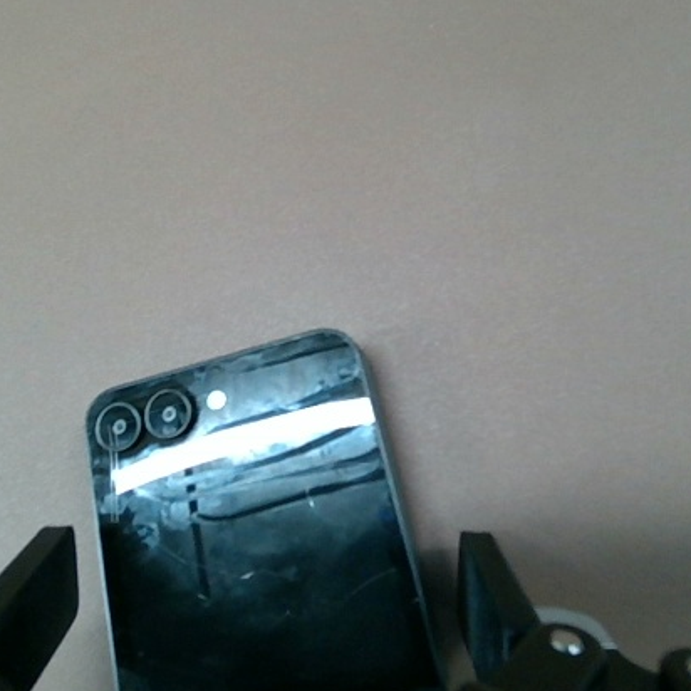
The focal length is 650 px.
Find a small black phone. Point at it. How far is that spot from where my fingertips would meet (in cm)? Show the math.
Where the fingertips would meet: pixel (273, 547), depth ≈ 16.4 cm
Small black phone: pixel (265, 592), depth ≈ 14.5 cm
Forward = object depth − fingertip depth = 14.5 − 16.4 = -1.9 cm
Right of the fingertips ≈ -0.1 cm
Down from the fingertips ≈ 0.4 cm
Total distance = √(forward² + right² + down²) = √((-1.9)² + (-0.1)² + 0.4²) = 1.9 cm
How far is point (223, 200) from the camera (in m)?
0.193
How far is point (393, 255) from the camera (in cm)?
17.8
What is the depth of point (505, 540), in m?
0.154
